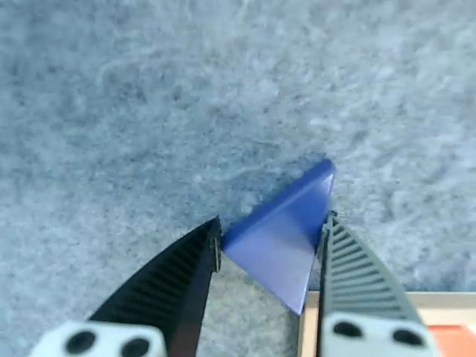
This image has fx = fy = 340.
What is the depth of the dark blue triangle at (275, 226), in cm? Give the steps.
Real span ≈ 2.6 cm
Endpoints: (244, 218), (318, 238)
Apparent span = √((318 − 244)² + (238 − 218)²) = 77 px
Distance = focal length × real span ÷ apparent span = 340 × 2.6 ÷ 77 = 11.5 cm
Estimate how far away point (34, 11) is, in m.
0.091
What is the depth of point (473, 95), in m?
0.097
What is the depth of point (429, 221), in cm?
11.8
